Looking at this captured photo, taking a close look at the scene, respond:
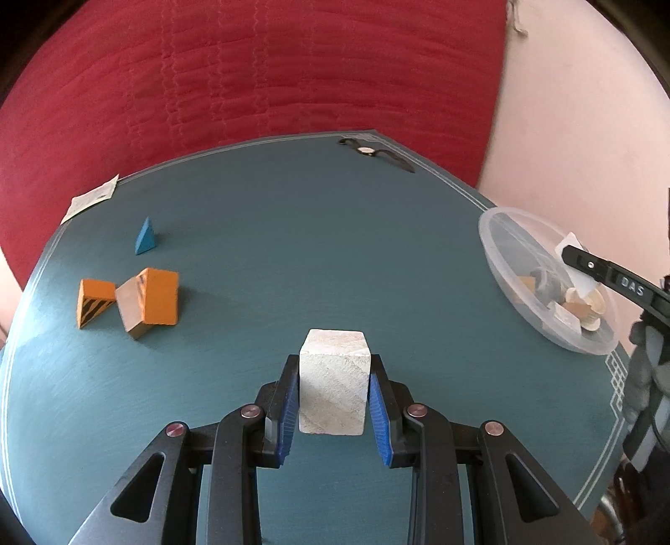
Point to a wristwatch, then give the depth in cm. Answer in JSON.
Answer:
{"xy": [375, 153], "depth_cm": 42.3}

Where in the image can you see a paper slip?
[90,199]

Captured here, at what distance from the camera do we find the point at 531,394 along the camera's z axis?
0.489 ft

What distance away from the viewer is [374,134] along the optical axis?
537mm

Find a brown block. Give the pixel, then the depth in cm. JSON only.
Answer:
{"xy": [130, 310], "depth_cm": 16.0}

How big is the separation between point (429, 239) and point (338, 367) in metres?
0.209

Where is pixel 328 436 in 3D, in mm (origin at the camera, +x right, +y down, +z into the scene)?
(-5, 81, 133)

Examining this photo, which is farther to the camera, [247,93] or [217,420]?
[247,93]

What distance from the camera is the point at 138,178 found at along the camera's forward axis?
368mm

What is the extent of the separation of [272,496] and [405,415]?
9.6cm

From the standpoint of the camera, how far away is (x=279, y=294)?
0.201 m

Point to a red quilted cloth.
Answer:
[251, 71]

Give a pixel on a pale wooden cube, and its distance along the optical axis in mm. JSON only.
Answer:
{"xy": [334, 382], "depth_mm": 104}

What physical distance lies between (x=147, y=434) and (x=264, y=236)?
0.675 feet

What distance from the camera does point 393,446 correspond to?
2.63 inches

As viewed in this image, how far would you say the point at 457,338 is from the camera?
0.183m

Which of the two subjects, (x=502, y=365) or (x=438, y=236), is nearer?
(x=502, y=365)

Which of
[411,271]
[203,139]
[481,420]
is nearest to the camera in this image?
[481,420]

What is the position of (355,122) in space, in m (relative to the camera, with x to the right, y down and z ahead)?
(0.046, -0.429, 0.539)

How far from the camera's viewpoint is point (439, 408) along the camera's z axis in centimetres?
14.6

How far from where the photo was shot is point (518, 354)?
0.173 meters

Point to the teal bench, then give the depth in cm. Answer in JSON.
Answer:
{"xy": [293, 252], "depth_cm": 23.5}

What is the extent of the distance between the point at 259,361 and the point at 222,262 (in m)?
0.109
